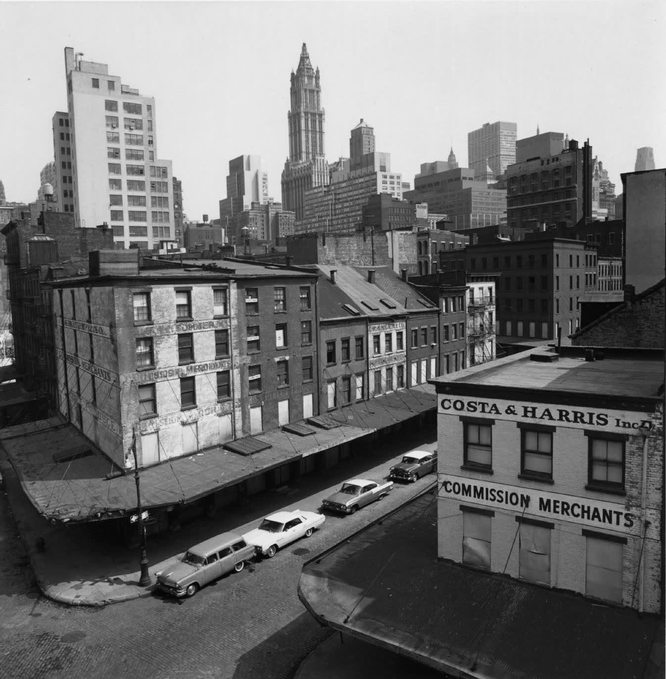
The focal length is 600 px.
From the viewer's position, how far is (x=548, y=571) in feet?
66.5

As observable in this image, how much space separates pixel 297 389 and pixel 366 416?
5.83 meters

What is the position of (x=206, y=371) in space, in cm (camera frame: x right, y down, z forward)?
(-768, 195, 3638)

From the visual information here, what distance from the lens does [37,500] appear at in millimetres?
30172

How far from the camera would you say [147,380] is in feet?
110

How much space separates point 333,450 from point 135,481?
1851cm

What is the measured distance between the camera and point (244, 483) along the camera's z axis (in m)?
36.5

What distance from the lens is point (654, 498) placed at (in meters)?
18.6

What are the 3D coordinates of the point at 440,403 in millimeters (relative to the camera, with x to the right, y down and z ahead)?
(4048, 2431, 22625)

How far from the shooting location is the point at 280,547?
30.7 meters

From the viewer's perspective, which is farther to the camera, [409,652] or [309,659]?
[309,659]

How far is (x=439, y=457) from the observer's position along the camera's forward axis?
22.9 meters

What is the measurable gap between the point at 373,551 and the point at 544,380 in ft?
31.3

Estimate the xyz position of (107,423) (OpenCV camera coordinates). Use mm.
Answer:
(-13133, 4891, 34812)

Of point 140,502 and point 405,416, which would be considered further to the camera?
point 405,416

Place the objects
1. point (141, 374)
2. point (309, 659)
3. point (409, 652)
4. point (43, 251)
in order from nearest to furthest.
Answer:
point (409, 652) → point (309, 659) → point (141, 374) → point (43, 251)

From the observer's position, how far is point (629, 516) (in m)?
19.0

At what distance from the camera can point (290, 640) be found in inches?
900

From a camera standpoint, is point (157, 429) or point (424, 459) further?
point (424, 459)

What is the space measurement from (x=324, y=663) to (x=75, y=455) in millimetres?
21376

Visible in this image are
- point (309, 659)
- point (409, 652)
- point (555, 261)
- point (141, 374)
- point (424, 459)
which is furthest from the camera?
point (555, 261)

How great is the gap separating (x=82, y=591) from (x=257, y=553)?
26.3 feet

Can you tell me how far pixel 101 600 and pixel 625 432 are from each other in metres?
22.3
